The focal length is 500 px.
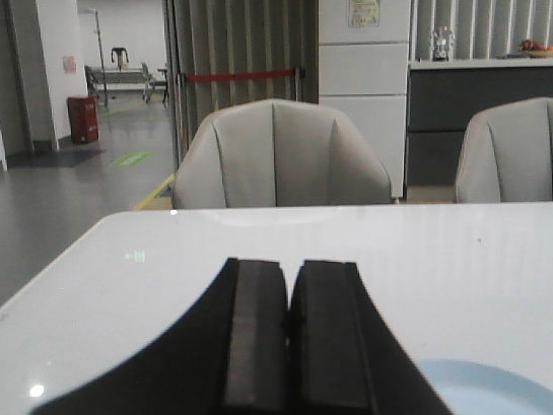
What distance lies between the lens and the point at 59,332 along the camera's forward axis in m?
0.539

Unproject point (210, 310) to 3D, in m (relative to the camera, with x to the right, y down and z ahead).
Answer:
(-0.012, 0.019, 0.096)

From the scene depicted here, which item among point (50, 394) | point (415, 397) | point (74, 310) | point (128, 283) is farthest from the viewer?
point (128, 283)

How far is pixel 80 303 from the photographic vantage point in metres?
0.599

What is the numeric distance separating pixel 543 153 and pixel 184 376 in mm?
1168

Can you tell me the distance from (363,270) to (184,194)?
1.712ft

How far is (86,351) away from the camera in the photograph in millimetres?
504

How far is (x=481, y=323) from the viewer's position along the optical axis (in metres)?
0.520

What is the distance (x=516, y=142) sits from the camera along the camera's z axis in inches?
41.88

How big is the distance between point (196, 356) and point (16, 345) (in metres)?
0.517

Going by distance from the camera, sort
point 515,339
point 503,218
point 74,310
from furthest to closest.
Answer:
point 503,218, point 74,310, point 515,339

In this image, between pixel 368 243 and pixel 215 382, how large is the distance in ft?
2.244

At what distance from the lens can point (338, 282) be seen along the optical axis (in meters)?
0.108

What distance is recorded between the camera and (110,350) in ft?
1.653

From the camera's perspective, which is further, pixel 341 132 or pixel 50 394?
pixel 341 132

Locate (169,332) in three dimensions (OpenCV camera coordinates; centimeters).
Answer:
(-1.8, 2.1, 8.8)

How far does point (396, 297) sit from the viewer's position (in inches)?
22.82

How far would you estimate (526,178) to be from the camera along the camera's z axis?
3.486 feet

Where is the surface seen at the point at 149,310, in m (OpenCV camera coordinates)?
(-0.142, 0.116, 0.573)

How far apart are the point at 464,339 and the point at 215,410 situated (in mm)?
475

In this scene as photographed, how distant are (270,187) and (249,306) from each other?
109.6 centimetres

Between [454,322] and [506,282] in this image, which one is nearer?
[454,322]

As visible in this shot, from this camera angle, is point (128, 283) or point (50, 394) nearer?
point (50, 394)
